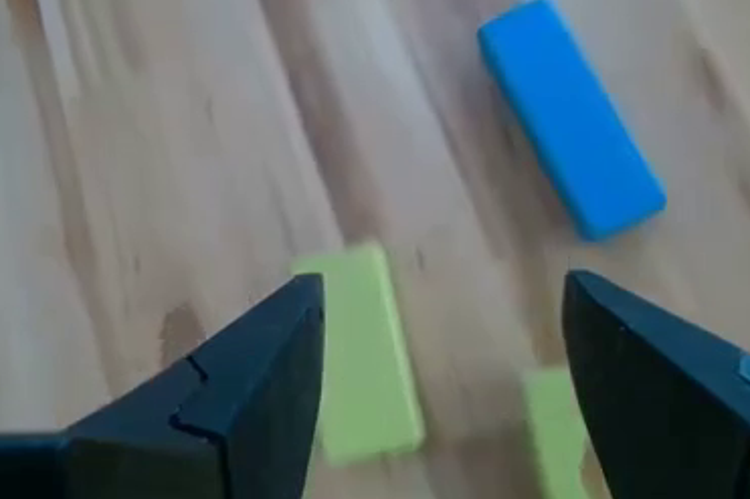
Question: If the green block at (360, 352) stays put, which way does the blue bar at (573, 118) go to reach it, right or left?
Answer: left

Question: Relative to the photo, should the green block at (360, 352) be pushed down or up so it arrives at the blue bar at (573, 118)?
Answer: up

